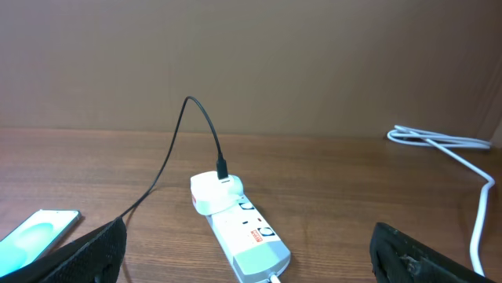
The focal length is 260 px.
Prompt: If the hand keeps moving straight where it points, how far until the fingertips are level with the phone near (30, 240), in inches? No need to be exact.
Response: 6

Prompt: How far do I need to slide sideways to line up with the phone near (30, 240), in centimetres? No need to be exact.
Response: left: 28

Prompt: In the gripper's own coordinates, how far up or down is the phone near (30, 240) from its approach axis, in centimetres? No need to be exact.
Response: down: 18

